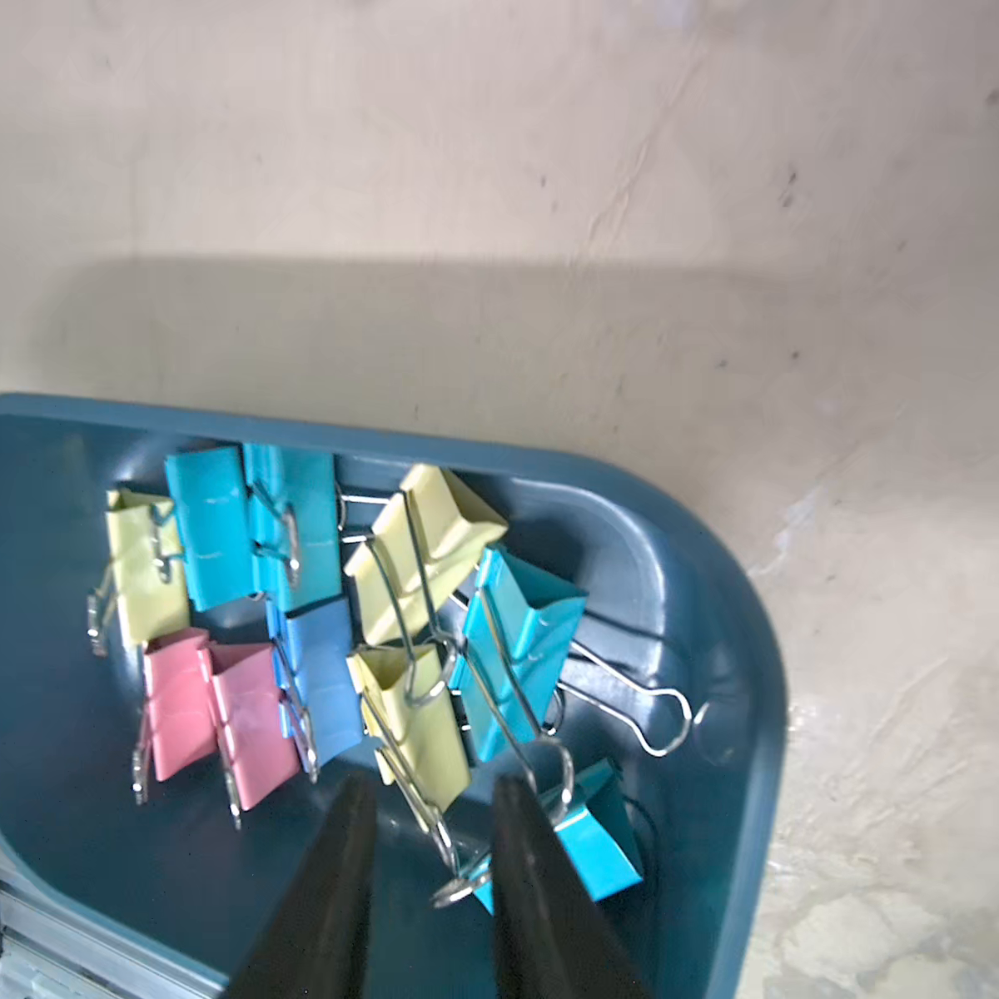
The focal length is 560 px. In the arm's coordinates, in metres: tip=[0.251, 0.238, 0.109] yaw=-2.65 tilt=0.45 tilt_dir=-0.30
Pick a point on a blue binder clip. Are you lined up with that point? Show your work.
Blue binder clip: pixel (311, 636)
Where the gripper would land: (518, 640)
Offset right in the image ≈ -0.071 m
Offset up in the image ≈ -0.010 m
Image right, in the arm's axes = (cos(yaw), sin(yaw)) = (cos(-2.65), sin(-2.65)) = (-0.882, -0.472)
Image up, in the arm's axes = (-sin(yaw), cos(yaw)) = (0.472, -0.882)
Move = offset right × image right + offset up × image up = -0.071 × (-0.882, -0.472) + (-0.010) × (0.472, -0.882) = (0.058, 0.042) m
Target = tip + move = (0.251, 0.238) + (0.058, 0.042) = (0.309, 0.280) m
Length of the move = √(0.058² + 0.042²) = 0.072 m
Lined up (within 0.02 m)? 0.072 ≥ 0.02, so no
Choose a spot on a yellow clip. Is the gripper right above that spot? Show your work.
Yellow clip: pixel (455, 525)
Where the gripper would land: (518, 640)
Offset right in the image ≈ -0.022 m
Offset up in the image ≈ 0.030 m
Image right, in the arm's axes = (cos(yaw), sin(yaw)) = (cos(-2.65), sin(-2.65)) = (-0.882, -0.472)
Image up, in the arm's axes = (-sin(yaw), cos(yaw)) = (0.472, -0.882)
Move = offset right × image right + offset up × image up = -0.022 × (-0.882, -0.472) + 0.030 × (0.472, -0.882) = (0.034, -0.016) m
Target = tip + move = (0.251, 0.238) + (0.034, -0.016) = (0.285, 0.222) m
Length of the move = √(0.034² + (-0.016)²) = 0.038 m
Lined up (within 0.02 m)? 0.038 ≥ 0.02, so no
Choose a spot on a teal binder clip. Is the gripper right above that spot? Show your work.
Teal binder clip: pixel (206, 473)
Where the gripper would land: (518, 640)
Offset right in the image ≈ -0.111 m
Offset up in the image ≈ 0.041 m
Image right, in the arm's axes = (cos(yaw), sin(yaw)) = (cos(-2.65), sin(-2.65)) = (-0.882, -0.472)
Image up, in the arm's axes = (-sin(yaw), cos(yaw)) = (0.472, -0.882)
Move = offset right × image right + offset up × image up = -0.111 × (-0.882, -0.472) + 0.041 × (0.472, -0.882) = (0.117, 0.016) m
Target = tip + move = (0.251, 0.238) + (0.117, 0.016) = (0.368, 0.254) m
Length of the move = √(0.117² + 0.016²) = 0.118 m
Lined up (within 0.02 m)? 0.118 ≥ 0.02, so no
